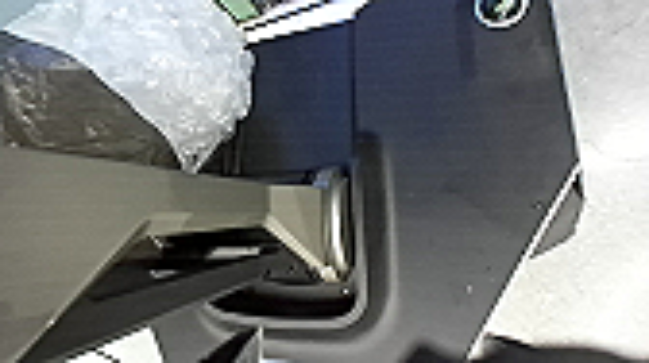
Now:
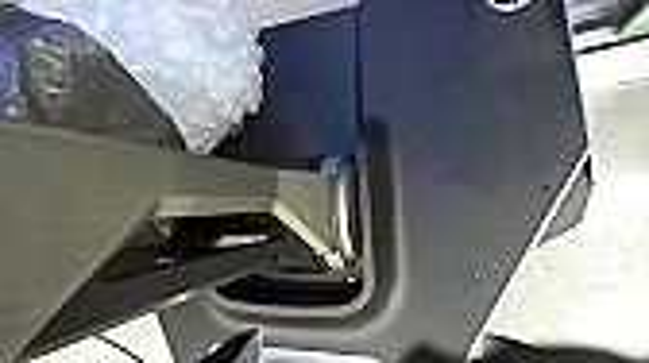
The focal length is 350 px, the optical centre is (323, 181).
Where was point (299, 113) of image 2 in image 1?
[286, 128]
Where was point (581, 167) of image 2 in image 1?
[564, 185]
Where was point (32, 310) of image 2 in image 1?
on the gripper
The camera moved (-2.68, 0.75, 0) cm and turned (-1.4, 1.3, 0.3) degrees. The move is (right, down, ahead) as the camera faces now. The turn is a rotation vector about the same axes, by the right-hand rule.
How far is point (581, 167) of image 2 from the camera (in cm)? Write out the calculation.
Match in image 1: (564, 185)
Lens distortion: small
With the camera's turn undone = (564, 185) rotated by (1.4, -1.3, -0.3) degrees = (552, 175)
Disparity in x = 552 - 581 = -29 px
Pixels from centre = 552 - 323 = 229 px
Depth = (focal length * move right - pixels from centre * move ahead) / disparity = (350 * (-2.68) - 229 * 0) / (-29) = (-938 - 0) / (-29) = -938 / (-29) = 32.3 cm
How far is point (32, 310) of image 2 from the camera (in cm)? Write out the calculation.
Match in image 1: it moves with the camera, so can't triangulate
Estimated depth ~ 10.2 cm
